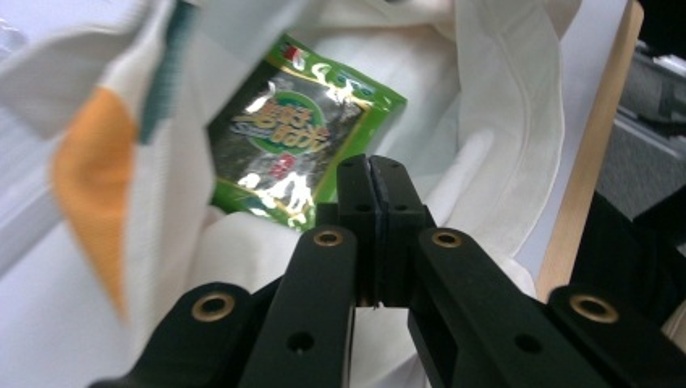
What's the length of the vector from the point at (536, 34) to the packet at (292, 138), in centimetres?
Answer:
16.7 centimetres
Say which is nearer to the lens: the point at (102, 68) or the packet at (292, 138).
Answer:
the point at (102, 68)
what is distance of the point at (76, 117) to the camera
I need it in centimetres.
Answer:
13.1 centimetres
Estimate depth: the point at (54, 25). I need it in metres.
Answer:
0.250 metres
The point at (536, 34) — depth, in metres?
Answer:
0.219 metres
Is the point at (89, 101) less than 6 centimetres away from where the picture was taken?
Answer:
no
